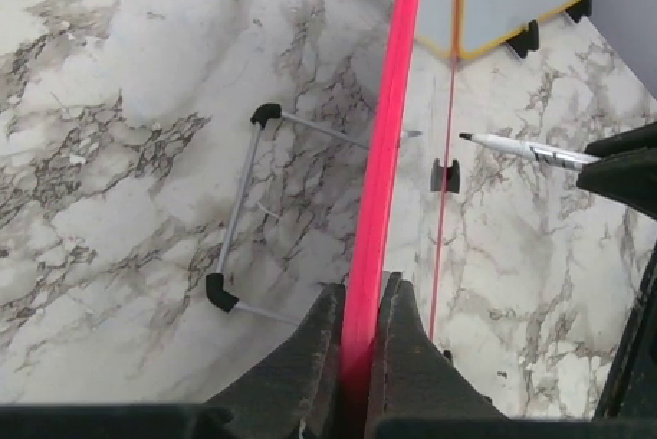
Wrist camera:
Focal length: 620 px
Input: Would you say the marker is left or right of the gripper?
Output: right
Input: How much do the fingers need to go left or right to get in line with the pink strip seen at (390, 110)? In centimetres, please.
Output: right 0.7 cm
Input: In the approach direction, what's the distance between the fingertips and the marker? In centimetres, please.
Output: 16.1 cm
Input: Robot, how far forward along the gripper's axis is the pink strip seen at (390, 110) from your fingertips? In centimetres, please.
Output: 2.3 cm
